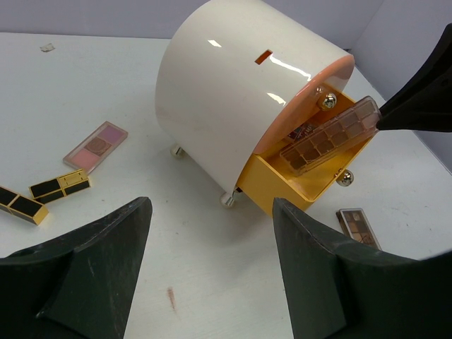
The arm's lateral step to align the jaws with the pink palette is 8.1 in left.
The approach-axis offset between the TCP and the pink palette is 9.6 in.
